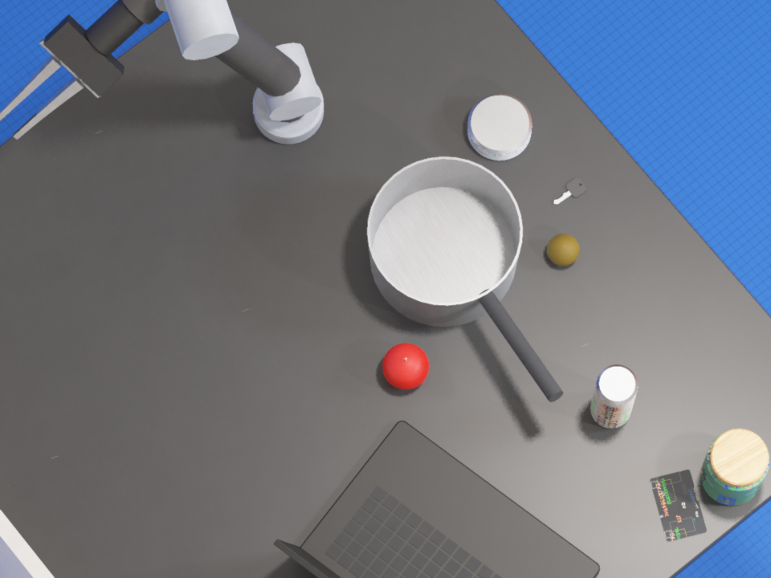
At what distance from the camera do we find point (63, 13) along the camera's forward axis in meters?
5.69

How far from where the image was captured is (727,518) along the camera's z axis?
4.51 meters

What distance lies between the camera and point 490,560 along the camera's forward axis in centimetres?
448.7

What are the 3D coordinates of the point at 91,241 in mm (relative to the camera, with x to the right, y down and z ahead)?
(-388, -63, 4617)

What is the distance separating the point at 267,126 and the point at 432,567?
628 mm

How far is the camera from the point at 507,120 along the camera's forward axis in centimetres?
462.7

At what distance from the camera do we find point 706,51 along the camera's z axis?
18.620ft

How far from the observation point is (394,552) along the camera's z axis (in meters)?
4.49

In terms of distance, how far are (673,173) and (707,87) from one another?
0.515ft

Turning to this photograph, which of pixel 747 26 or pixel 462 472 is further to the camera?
pixel 747 26

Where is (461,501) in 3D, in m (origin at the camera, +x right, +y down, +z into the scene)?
(0.098, 0.274, 4.508)

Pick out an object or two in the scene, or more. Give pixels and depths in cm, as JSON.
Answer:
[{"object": "pot", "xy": [450, 250], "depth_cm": 461.0}]

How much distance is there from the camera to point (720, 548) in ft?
17.88

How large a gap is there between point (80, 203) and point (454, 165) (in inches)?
19.78

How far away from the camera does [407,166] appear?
4525mm

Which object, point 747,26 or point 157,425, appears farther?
point 747,26

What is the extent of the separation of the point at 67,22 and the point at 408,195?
0.57 m
